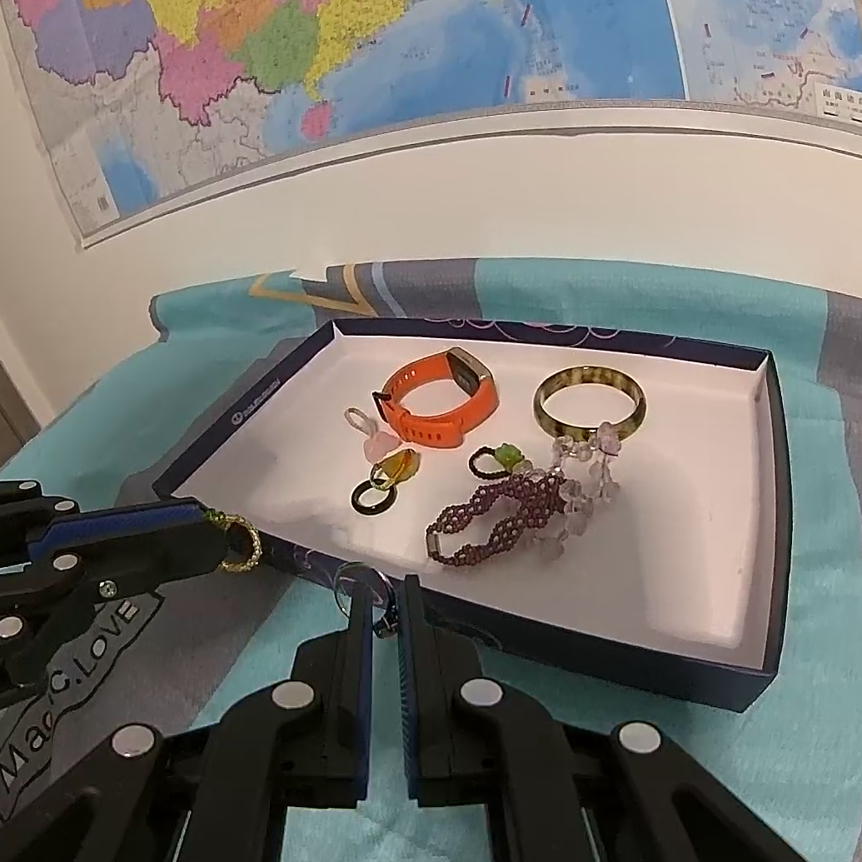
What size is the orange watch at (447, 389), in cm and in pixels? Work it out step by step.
Physical size ≈ 6.1 cm
Opposite edges: (399, 435), (478, 361)
Apparent size = √((478 − 399)² + (435 − 361)²) = 108 px
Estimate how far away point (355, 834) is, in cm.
13.8
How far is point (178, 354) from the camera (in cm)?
49.7
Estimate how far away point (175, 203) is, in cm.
48.2
